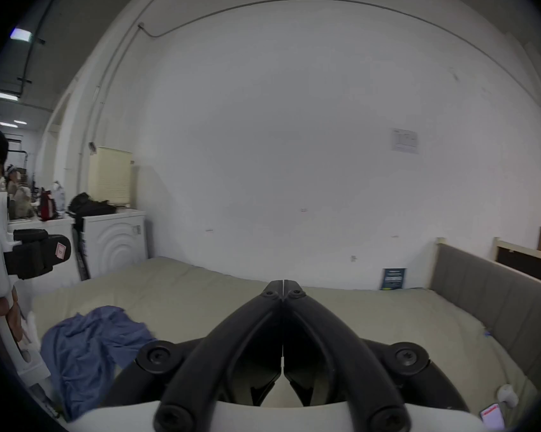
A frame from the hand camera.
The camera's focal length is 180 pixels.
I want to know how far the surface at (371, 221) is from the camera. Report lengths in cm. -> I'd estimate 99.7 cm.
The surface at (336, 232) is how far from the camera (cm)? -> Approximately 105.3 cm.
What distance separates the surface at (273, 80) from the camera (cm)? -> Close to 106.4 cm.
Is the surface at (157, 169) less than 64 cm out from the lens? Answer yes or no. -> No
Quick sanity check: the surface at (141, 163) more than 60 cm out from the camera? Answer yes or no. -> Yes
